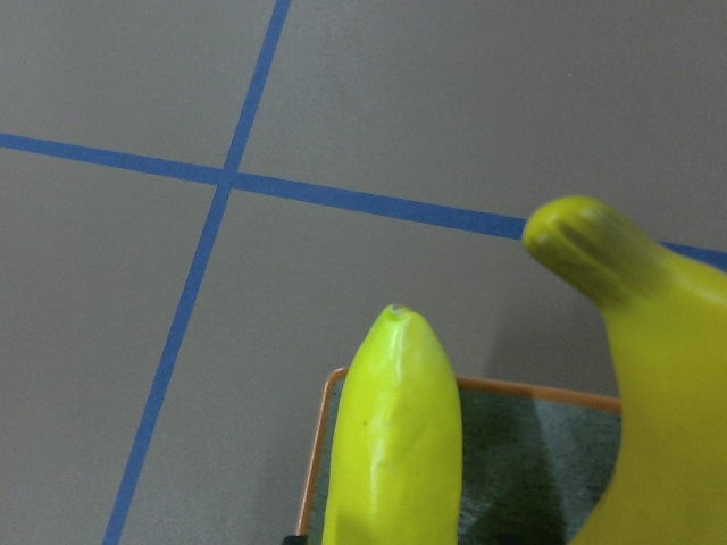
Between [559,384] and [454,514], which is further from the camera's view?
[559,384]

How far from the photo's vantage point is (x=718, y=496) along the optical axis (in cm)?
11.8

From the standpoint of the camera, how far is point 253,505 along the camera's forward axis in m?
0.26

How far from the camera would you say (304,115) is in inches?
11.43

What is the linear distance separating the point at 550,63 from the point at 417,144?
7.2 cm

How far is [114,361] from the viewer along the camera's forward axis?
30.2cm

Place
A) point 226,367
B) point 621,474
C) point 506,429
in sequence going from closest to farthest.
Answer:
point 621,474 → point 506,429 → point 226,367

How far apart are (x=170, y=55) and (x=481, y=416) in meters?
0.30

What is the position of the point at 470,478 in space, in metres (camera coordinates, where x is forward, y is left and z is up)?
(0.175, -0.036, -0.068)

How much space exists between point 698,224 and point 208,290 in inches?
9.27

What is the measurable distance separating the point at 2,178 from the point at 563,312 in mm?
378

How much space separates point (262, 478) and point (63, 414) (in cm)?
13.8

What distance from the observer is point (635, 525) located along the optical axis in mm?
133

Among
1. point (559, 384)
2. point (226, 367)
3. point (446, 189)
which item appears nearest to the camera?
point (559, 384)

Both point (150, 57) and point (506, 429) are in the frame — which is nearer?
point (506, 429)

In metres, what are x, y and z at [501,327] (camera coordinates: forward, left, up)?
(0.231, -0.061, -0.023)

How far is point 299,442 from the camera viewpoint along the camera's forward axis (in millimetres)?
254

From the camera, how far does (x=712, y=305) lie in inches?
4.27

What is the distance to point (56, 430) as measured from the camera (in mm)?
307

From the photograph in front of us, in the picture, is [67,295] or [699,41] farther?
[67,295]

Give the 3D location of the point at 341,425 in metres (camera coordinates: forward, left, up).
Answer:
(0.156, 0.007, -0.044)

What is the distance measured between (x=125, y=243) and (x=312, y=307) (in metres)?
0.13

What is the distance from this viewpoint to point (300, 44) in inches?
11.87
